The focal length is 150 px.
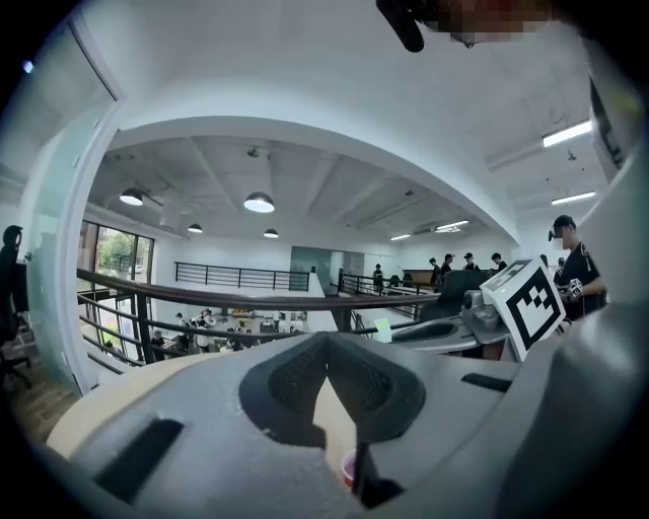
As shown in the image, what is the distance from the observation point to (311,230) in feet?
22.90

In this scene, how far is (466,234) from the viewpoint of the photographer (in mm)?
4815

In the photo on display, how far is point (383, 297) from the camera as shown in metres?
1.13

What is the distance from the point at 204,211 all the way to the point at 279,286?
4666 millimetres

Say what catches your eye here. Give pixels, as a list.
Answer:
- cup (349, 467)

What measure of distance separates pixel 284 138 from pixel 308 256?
6260 millimetres

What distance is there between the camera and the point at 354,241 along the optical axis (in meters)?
7.64

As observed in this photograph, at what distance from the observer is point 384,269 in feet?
25.64

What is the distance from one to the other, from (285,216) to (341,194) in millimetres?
2958

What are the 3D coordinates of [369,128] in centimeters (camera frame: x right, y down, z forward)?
(38.7, -114.1, 108.0)

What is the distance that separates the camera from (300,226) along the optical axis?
22.400ft

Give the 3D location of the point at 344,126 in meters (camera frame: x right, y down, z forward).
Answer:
(0.150, -1.058, 1.000)

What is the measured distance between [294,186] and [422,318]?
15.437 ft

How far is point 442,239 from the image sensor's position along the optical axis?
19.076ft

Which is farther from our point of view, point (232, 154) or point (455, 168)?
point (232, 154)

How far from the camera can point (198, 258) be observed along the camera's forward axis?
5.38 m

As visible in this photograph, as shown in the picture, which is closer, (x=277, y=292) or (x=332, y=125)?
(x=332, y=125)

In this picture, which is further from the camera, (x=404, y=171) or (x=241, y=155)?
(x=241, y=155)
